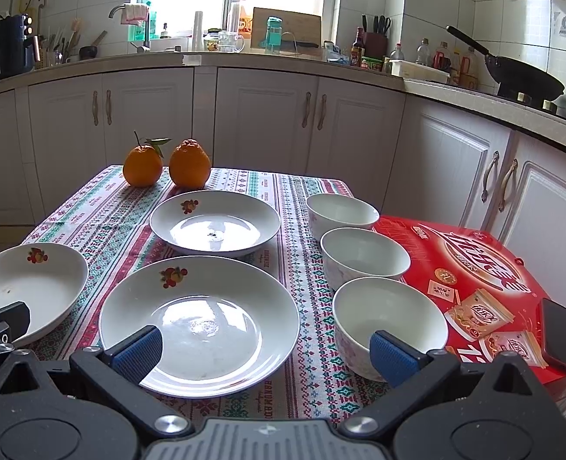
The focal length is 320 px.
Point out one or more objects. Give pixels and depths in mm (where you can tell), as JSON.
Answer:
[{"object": "red box", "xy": [482, 271], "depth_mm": 489}, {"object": "dark phone", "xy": [560, 336]}]

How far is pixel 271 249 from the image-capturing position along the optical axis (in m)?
0.45

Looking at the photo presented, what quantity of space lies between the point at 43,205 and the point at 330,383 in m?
1.54

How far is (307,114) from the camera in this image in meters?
1.22

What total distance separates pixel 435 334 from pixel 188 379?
224 millimetres

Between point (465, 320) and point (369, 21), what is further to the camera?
point (369, 21)

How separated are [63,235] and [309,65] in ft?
3.34

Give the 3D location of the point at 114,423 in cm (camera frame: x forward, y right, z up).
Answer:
(4.8, -3.3, -3.7)

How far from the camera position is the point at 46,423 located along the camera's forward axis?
43mm

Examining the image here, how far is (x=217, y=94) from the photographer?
44.76 inches

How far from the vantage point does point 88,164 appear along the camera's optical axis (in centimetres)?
117.8

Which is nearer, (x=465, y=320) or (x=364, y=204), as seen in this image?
(x=465, y=320)

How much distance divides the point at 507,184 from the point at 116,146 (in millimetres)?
1367

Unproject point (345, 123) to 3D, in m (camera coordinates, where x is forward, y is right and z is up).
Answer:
(1.247, 0.254, 0.431)

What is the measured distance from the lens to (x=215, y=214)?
50.8 cm

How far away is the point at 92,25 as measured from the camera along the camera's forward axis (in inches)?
49.15

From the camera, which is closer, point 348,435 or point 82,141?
point 348,435

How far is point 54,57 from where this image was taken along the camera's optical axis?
1106 millimetres
